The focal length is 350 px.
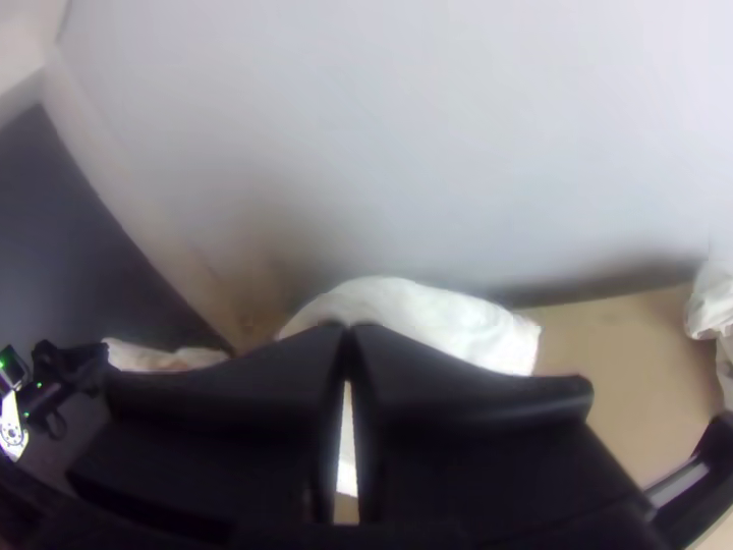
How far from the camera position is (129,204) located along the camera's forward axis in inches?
47.40

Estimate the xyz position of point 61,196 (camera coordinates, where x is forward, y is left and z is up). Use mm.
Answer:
(1175, 1470, 328)

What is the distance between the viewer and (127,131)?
858 millimetres

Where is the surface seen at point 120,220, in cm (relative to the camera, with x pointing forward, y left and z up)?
(139.3, 120.3, 23.3)

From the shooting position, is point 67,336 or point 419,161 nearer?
point 419,161

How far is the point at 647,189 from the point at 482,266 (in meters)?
0.381

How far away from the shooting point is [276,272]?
1055 millimetres

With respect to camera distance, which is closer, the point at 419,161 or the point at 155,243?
the point at 419,161

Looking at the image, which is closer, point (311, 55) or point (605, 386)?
point (605, 386)

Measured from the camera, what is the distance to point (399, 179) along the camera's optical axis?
2.092 ft

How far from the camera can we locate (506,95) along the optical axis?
44.2 cm

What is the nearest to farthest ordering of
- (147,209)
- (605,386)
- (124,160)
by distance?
(605,386) < (124,160) < (147,209)

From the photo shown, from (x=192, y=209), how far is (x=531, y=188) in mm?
962

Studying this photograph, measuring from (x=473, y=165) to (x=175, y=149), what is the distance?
30.94 inches

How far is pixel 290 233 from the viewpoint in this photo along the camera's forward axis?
2.907 feet

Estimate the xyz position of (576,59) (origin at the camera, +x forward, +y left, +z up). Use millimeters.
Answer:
(355, -303, 289)

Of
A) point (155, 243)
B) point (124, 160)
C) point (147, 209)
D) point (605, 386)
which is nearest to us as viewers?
point (605, 386)

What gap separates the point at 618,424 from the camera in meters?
0.344

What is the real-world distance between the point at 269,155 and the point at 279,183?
7.6 centimetres

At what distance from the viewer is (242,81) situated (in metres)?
0.592

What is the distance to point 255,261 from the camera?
106.5cm

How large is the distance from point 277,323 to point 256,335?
78 millimetres

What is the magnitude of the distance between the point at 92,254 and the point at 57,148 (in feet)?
1.943
